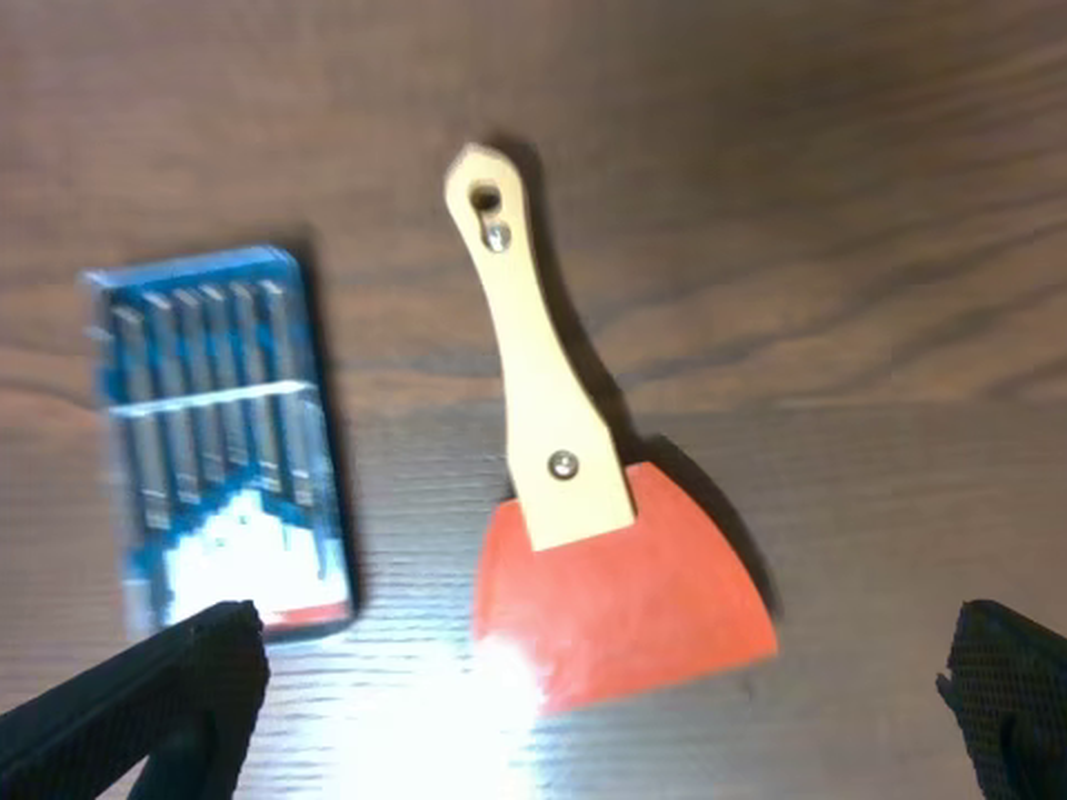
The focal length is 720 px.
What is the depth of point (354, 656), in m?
0.25
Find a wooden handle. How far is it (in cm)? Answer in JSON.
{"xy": [565, 467], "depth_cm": 22.8}
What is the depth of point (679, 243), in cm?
23.9
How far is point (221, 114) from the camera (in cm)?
24.7
